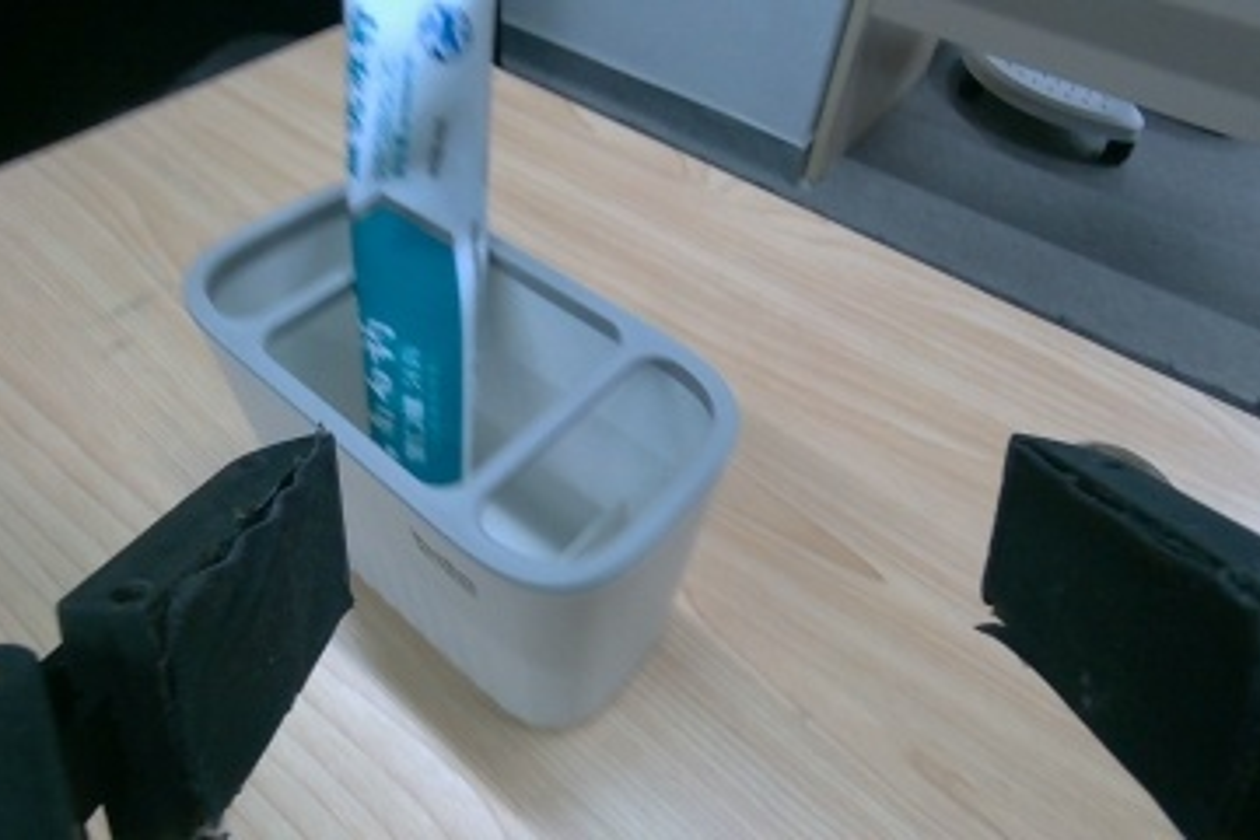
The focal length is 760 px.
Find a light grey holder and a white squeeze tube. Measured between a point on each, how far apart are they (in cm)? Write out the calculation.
Light grey holder: at (523, 558), depth: about 15.8 cm
White squeeze tube: at (418, 71), depth: about 17.7 cm
Gap in the image plane: about 11.3 cm
Depth gap = 17.7 - 15.8 = 1.9 cm
Total distance = sqrt(gap in the image plane^2 + depth gap^2) = sqrt(11.3^2 + 1.9^2) = 11.5 cm
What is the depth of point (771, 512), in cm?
30.1
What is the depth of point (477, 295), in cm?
21.6
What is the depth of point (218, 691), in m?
0.065
